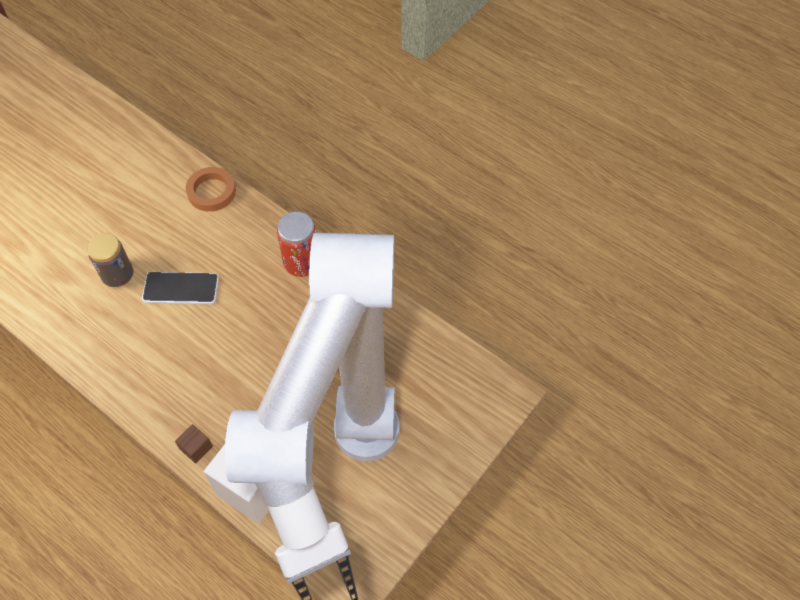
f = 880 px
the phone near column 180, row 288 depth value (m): 1.9
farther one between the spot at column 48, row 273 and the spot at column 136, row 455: spot at column 136, row 455
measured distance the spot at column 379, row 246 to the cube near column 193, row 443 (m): 0.7
